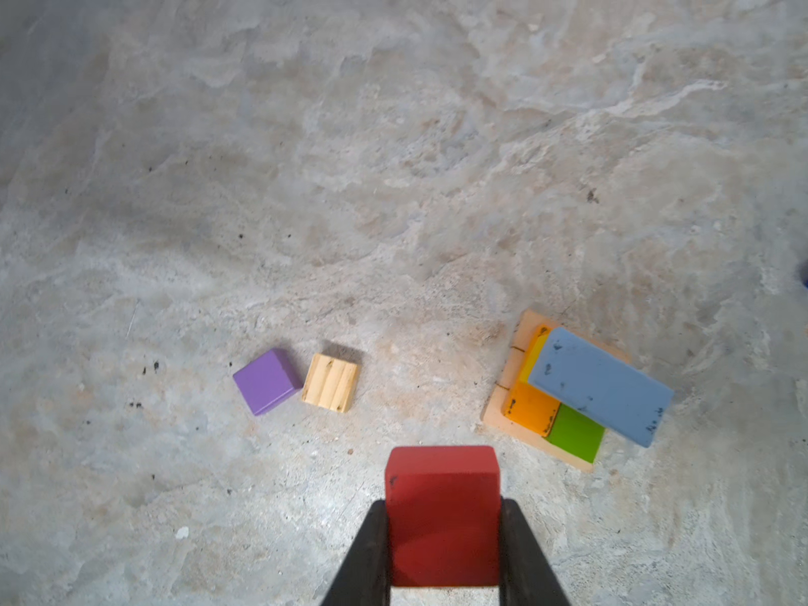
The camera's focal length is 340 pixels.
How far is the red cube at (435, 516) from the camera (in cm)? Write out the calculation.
Actual span ~ 2.8 cm
Edges: (388, 517), (499, 516)
Span in pixels = sqrt((499 - 388)**2 + (517 - 516)**2) = 111 px
Distance from the camera = focal length * actual span / span in pixels = 340 * 2.8 / 111 = 8.6 cm
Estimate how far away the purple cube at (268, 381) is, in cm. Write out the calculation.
Actual span ~ 3.0 cm
Edges: (255, 359), (281, 402)
Span in pixels = sqrt((281 - 255)**2 + (402 - 359)**2) = 50 px
Distance from the camera = focal length * actual span / span in pixels = 340 * 3.0 / 50 = 20.4 cm
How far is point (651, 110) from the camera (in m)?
0.253
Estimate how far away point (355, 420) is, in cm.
23.0
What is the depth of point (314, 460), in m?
0.227
